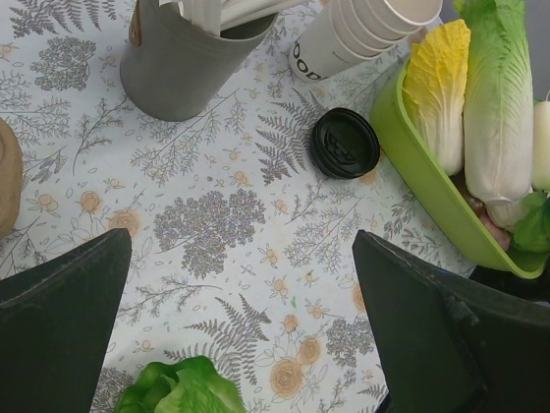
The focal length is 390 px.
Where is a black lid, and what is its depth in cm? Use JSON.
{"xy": [344, 140], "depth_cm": 50.2}
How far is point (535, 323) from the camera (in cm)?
6.2
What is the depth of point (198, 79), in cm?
34.6
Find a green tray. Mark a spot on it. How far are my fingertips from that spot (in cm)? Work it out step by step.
Where the fingertips would meet: at (242, 239), depth ≈ 14.9 cm
Green tray: at (405, 148), depth ≈ 51.0 cm
Forward = object depth - fingertip depth = 51.0 - 14.9 = 36.1 cm
Right of the fingertips ≈ 21.3 cm
Down from the fingertips ≈ -7.6 cm
Straight-line distance = √(forward² + right² + down²) = √(36.1² + 21.3² + (-7.6)²) = 42.6 cm
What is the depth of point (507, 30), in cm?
49.9
